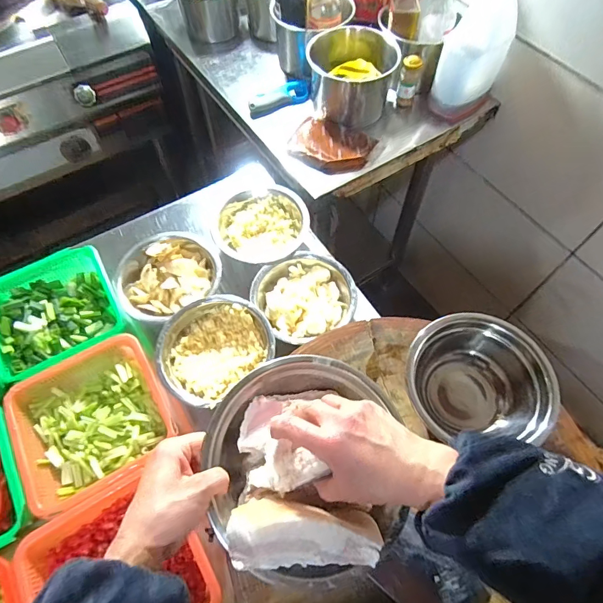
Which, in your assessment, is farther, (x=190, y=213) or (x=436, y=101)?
(x=436, y=101)

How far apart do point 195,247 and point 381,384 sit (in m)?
0.360

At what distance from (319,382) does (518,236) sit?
31.75 inches

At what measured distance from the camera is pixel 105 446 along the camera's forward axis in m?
0.514

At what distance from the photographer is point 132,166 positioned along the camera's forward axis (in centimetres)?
160.4

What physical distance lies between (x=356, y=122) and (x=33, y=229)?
139.9 cm

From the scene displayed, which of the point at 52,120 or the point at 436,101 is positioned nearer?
the point at 436,101

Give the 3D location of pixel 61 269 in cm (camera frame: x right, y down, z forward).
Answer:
(-37.1, -5.0, 62.8)

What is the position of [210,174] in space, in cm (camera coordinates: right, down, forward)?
(-36.7, -50.8, 162.8)

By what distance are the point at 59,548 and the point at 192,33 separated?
105.5 centimetres

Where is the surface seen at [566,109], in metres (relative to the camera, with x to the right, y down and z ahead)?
(0.500, -0.362, 0.766)

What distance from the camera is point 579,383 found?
106.1 cm

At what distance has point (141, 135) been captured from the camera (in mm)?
1358

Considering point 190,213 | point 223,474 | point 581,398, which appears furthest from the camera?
point 581,398

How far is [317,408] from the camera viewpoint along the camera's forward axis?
0.359m

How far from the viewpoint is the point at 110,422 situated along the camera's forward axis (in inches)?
20.48

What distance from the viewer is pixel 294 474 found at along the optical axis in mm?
357

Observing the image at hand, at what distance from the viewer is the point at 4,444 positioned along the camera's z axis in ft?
1.569

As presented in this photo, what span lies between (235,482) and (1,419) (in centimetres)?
31.1

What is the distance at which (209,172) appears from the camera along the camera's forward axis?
1.627 metres

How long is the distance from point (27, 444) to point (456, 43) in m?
0.928

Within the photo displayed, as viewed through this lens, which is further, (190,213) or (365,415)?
(190,213)

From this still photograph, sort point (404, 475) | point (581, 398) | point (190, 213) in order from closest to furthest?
point (404, 475) < point (190, 213) < point (581, 398)
